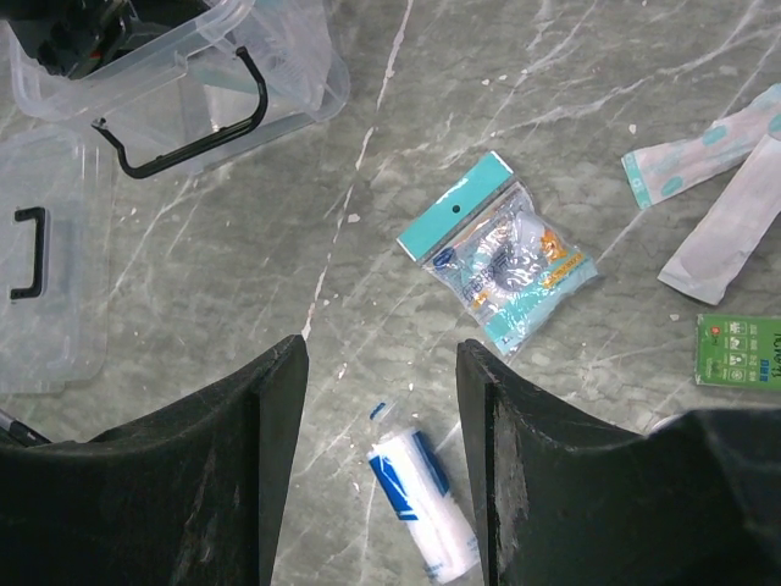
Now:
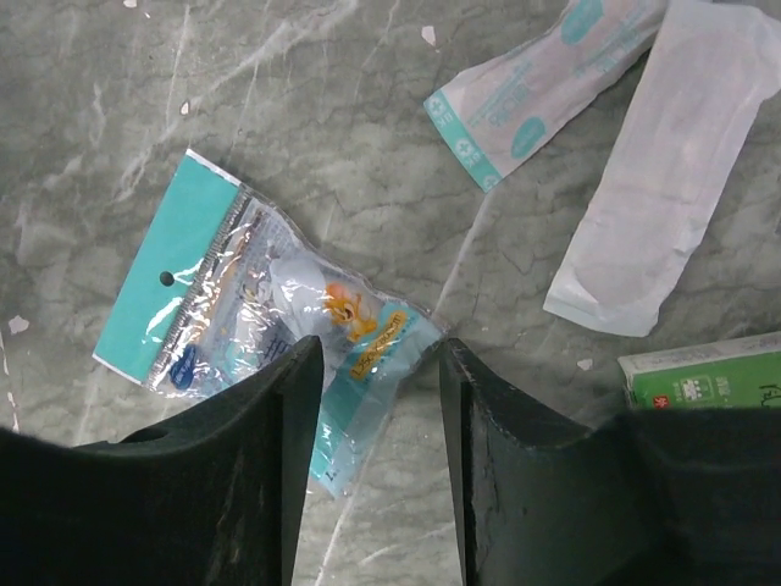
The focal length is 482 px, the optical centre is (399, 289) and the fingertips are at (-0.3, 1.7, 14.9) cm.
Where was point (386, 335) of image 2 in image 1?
[571, 262]
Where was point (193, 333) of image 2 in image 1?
[456, 241]
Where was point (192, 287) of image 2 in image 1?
[466, 217]
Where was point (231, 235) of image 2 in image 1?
[498, 196]
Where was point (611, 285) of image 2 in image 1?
[701, 267]
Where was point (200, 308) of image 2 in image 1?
[465, 229]
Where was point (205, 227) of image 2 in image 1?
[485, 189]
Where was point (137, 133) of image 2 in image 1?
[463, 139]
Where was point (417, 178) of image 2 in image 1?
[605, 194]
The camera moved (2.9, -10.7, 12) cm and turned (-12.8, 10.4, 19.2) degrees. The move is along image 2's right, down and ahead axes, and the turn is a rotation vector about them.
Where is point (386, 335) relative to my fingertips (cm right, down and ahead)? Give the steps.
Match in image 1: (571, 262)
Lens distortion: small
Without the rotation = (571, 262) rotated by (12.8, -10.4, -19.2) degrees = (448, 114)
Shift in y = 114 - 335 = -221 px
Pixels from centre = 114 - 289 = -175 px
Depth = (focal length * move down - pixels from centre * move ahead) / shift = (482 * (-10.7) - (-175) * 12) / (-221) = (-5157.4 - (-2100)) / (-221) = -3057.4 / (-221) = 13.8 cm
Right of the camera = (x - centre x) * depth / focal length = (386 - 399) * 13.8 / 482 = -0.4 cm
Down from the camera = (y - centre y) * depth / focal length = (335 - 289) * 13.8 / 482 = 1.3 cm
From the fingertips = (right, down, depth) - fingertips = (-0.4, 1.3, 13.8) - (-0.3, 1.7, 14.9) = (-0.1, -0.4, -1.1) cm
Would the fingertips close on that exact spot? maybe
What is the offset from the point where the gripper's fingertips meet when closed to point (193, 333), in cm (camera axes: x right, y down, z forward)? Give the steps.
Match in image 1: (456, 241)
Lens distortion: small
Without the rotation = (456, 241) rotated by (12.8, -10.4, -19.2) degrees = (332, 128)
Shift in y = 128 - 333 = -205 px
Pixels from centre = 128 - 289 = -161 px
Depth = (focal length * move down - pixels from centre * move ahead) / shift = (482 * (-10.7) - (-161) * 12) / (-205) = (-5157.4 - (-1932)) / (-205) = -3225.4 / (-205) = 15.7 cm
Right of the camera = (x - centre x) * depth / focal length = (193 - 399) * 15.7 / 482 = -6.7 cm
Down from the camera = (y - centre y) * depth / focal length = (333 - 289) * 15.7 / 482 = 1.4 cm
From the fingertips = (right, down, depth) - fingertips = (-6.7, 1.4, 15.7) - (-0.3, 1.7, 14.9) = (-6.4, -0.3, 0.8) cm
Would the fingertips close on that exact spot? no
